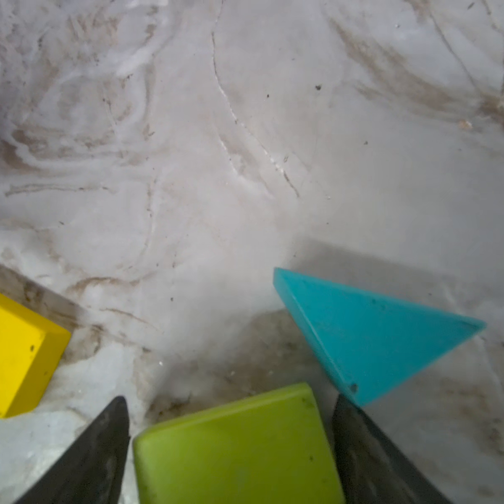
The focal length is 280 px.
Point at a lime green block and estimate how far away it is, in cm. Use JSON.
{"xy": [236, 449], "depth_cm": 8.3}
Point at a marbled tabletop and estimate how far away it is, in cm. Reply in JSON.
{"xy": [271, 152], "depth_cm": 12.8}
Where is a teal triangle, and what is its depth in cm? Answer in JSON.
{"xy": [367, 330], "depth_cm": 7.7}
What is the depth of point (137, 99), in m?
0.145
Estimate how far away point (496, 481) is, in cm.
8.8
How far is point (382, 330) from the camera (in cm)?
7.7
